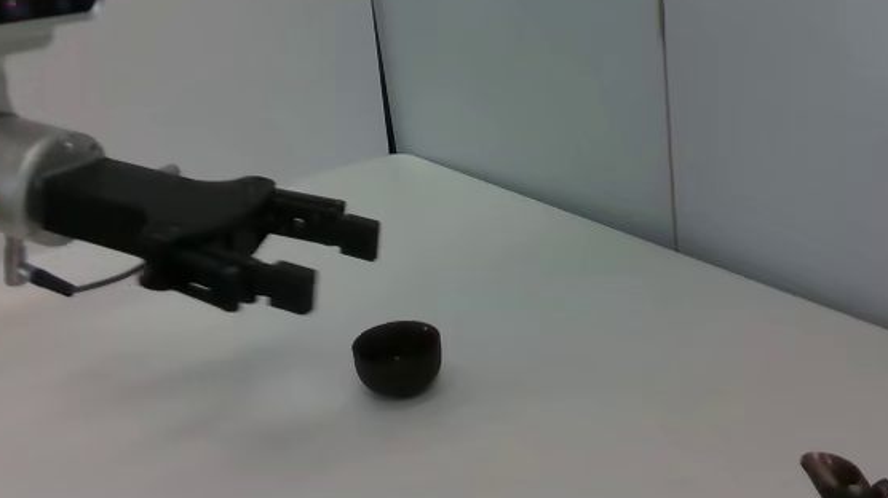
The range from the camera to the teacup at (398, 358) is 55 cm.
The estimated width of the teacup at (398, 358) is 5 cm.
